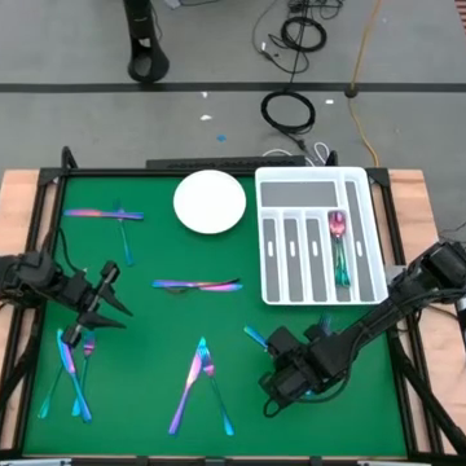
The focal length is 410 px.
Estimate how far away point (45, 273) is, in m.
0.753
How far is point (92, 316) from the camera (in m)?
0.787
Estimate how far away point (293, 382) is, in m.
0.742
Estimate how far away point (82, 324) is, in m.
0.784
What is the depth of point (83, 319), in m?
0.788
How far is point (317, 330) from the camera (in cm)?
90.2
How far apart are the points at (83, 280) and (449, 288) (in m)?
0.627
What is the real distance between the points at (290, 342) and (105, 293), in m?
0.392
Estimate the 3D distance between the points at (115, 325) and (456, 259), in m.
0.604
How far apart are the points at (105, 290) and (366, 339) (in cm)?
48.3
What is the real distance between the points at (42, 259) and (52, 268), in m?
0.031
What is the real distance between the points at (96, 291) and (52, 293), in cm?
8.5
